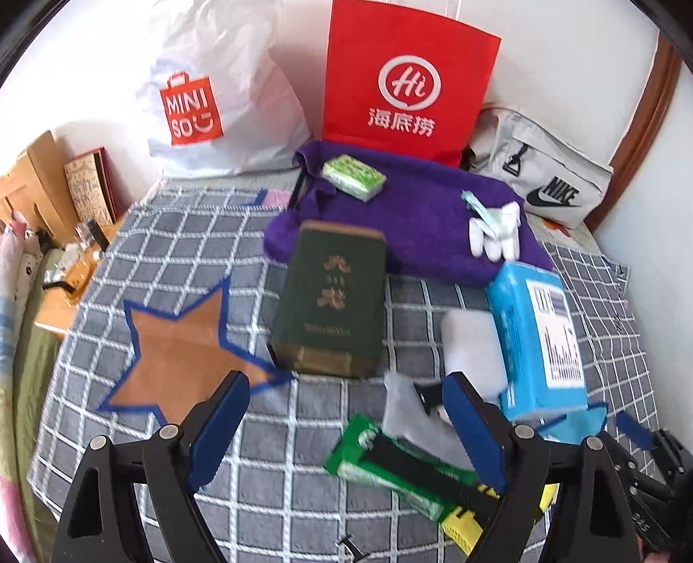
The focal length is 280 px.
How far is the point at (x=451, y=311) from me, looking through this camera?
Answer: about 248 millimeters
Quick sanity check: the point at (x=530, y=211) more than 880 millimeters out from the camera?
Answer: no
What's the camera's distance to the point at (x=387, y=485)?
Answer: about 166 millimeters
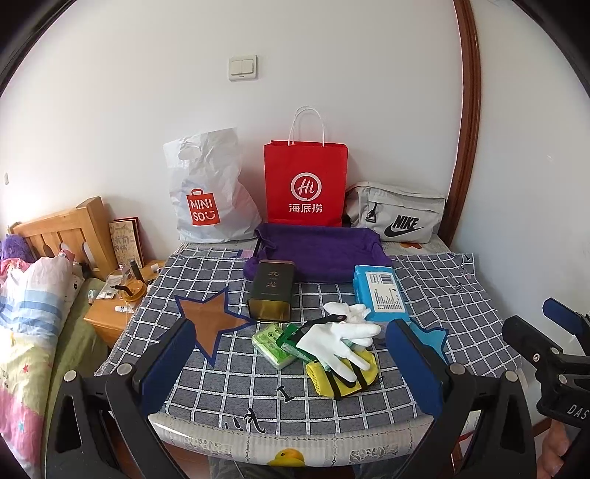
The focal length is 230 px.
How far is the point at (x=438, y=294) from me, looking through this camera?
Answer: about 479 millimeters
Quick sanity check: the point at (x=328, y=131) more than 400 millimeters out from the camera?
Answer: yes
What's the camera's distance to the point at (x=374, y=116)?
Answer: about 594 millimeters
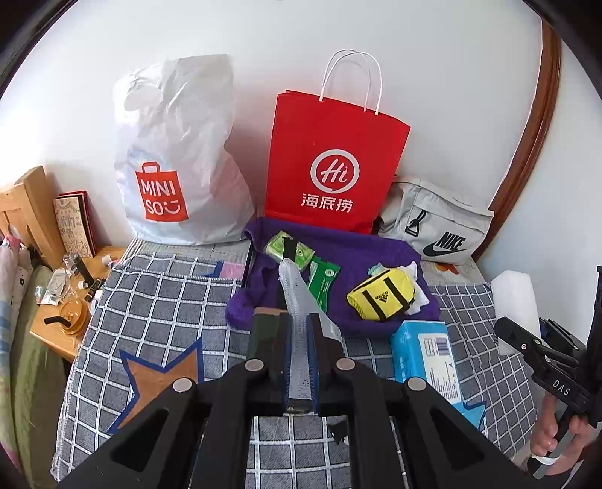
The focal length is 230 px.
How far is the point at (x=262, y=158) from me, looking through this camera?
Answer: about 453 millimeters
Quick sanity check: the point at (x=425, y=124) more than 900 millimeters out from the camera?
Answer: no
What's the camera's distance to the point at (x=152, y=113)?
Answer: about 202 millimeters
